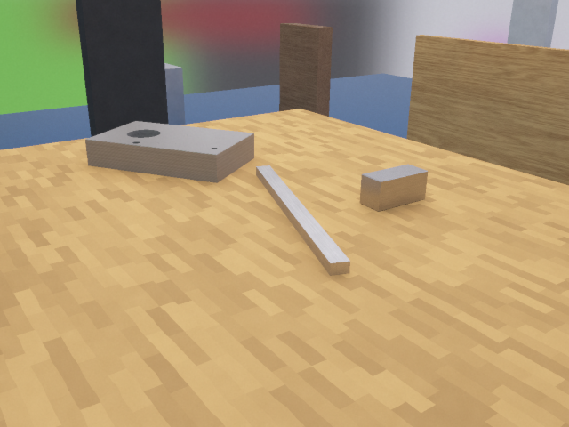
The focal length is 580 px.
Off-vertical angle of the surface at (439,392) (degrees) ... 90 deg
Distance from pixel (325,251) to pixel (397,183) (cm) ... 15cm
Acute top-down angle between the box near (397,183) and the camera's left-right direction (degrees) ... 34 deg
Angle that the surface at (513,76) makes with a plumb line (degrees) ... 0 deg
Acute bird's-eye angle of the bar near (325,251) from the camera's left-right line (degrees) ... 75 deg
